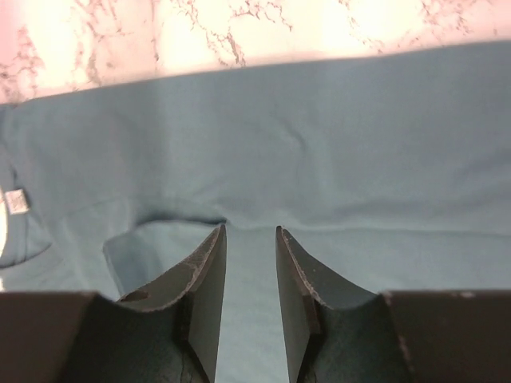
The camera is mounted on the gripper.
Q1. Pushing the blue-grey cloth at 378,155 from its right side in the image, would it travel toward the edge or the middle of the photo?
A1. the middle

Q2. To look directly at the blue-grey cloth at 378,155, should a person sharing the camera's viewpoint turn right or left?
A2. right

